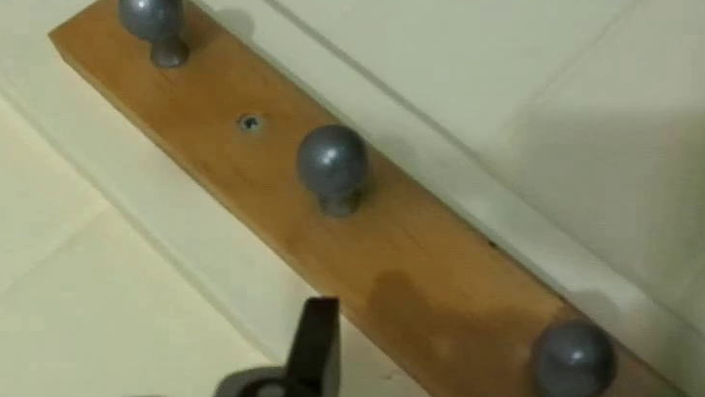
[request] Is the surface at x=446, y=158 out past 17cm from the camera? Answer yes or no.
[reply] yes
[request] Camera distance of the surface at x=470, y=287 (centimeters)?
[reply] About 20cm from the camera.
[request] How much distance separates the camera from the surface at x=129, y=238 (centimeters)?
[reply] 25cm from the camera.
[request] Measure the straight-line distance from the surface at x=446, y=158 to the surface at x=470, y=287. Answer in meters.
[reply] Estimated: 0.06m.
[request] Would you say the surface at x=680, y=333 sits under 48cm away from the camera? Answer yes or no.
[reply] yes
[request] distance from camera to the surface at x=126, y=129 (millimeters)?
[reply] The depth is 253mm.
